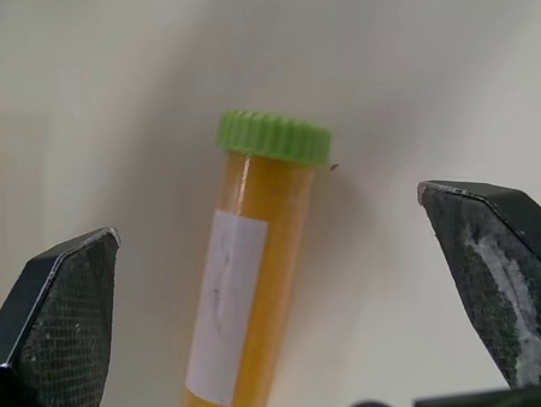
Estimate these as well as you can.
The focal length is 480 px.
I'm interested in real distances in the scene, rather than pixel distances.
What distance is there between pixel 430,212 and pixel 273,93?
Approximately 68 millimetres
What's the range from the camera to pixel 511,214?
Approximately 77 millimetres
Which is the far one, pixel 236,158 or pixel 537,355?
Pixel 236,158
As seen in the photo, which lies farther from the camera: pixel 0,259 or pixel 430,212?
Pixel 0,259
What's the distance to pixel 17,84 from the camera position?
Approximately 155 millimetres
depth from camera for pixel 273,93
Approximately 151 millimetres
